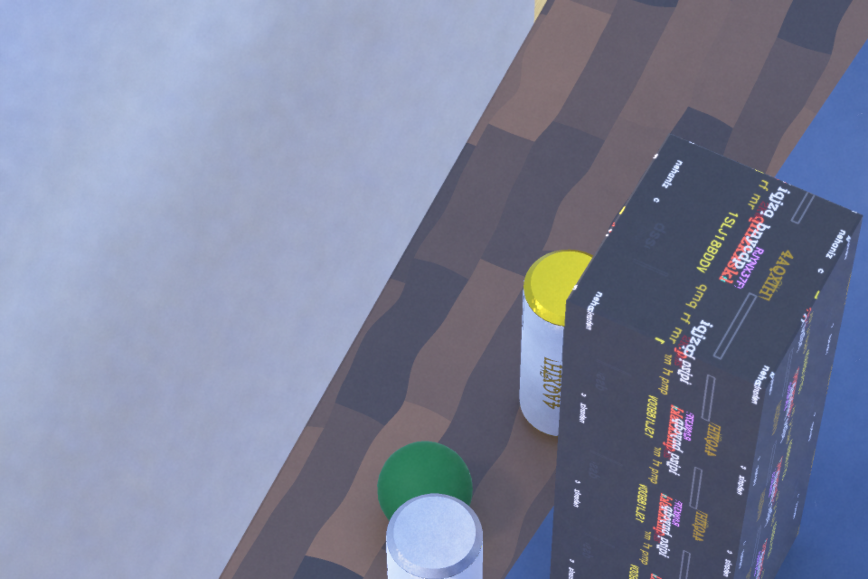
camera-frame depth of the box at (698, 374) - 0.88 m
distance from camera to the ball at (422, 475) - 1.73 m
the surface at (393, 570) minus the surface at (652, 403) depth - 0.72 m
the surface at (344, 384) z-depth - 1.83 m
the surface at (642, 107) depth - 1.94 m
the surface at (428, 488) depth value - 1.73 m
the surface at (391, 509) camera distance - 1.74 m
